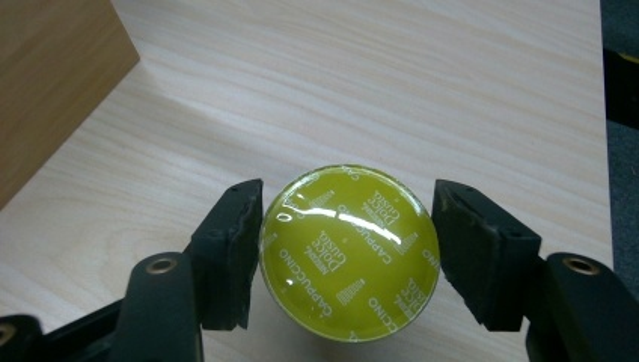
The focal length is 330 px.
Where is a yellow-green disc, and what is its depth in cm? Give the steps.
Position in the image: (348, 249)
Edge pixels: (261, 254), (437, 254)
Size in the image = 437 − 261 = 176 px
Physical size ≈ 4.7 cm
Depth = focal length × physical size ÷ size in the image = 330 × 4.7 ÷ 176 = 8.8 cm
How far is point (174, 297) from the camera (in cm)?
5.6
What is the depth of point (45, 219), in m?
0.147
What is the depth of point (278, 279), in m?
0.086
